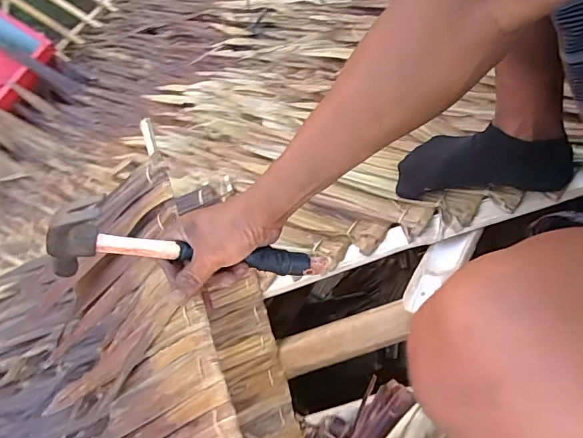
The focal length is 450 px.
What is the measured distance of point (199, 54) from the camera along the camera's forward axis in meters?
1.206

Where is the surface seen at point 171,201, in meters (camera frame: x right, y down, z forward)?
(-0.123, -0.018, 0.467)

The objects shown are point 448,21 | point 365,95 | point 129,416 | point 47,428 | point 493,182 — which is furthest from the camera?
point 47,428

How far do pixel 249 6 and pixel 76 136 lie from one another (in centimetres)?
59.0

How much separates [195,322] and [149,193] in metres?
0.148

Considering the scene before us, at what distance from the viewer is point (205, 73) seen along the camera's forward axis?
3.699 ft

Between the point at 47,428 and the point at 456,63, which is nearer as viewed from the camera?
the point at 456,63

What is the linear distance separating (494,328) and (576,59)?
0.318 metres

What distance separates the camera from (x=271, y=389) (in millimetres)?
680

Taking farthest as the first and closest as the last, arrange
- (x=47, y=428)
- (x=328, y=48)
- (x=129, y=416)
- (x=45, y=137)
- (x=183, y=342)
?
1. (x=45, y=137)
2. (x=328, y=48)
3. (x=47, y=428)
4. (x=129, y=416)
5. (x=183, y=342)

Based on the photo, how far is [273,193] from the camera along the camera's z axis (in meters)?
0.390

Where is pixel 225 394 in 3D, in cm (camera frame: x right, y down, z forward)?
(-5.8, 15.5, 40.1)

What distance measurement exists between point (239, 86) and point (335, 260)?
1.675ft

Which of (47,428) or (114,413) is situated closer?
(114,413)

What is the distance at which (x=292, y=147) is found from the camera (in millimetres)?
379

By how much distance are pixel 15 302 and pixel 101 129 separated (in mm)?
527

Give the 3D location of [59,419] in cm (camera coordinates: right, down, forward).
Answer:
(-39.4, 34.1, 77.0)

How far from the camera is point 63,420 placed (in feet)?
2.516

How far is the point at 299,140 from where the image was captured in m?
0.376

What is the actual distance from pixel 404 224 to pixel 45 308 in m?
0.686

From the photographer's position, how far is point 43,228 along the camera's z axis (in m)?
1.095

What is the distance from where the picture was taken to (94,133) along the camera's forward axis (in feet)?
4.032

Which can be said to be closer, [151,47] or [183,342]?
[183,342]
